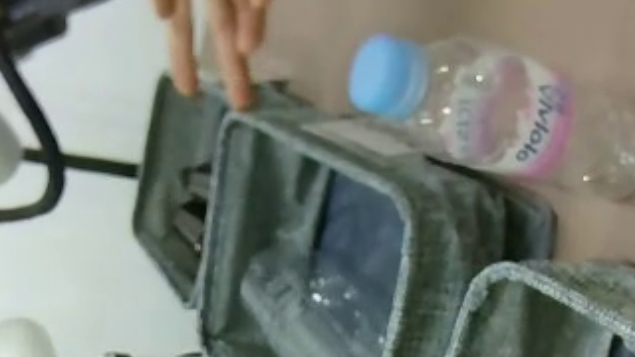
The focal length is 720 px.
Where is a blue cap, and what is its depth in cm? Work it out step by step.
Pixel: (391, 66)
Edge pixels: (379, 115), (398, 38)
Size in the image = √((398 - 379)² + (115 - 38)²) = 79 px
Actual size ≈ 3.2 cm
Depth = focal length · actual size / size in the image = 720 · 3.2 / 79 = 29.2 cm
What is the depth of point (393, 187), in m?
0.385
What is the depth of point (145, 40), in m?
1.427
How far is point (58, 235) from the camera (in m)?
1.627
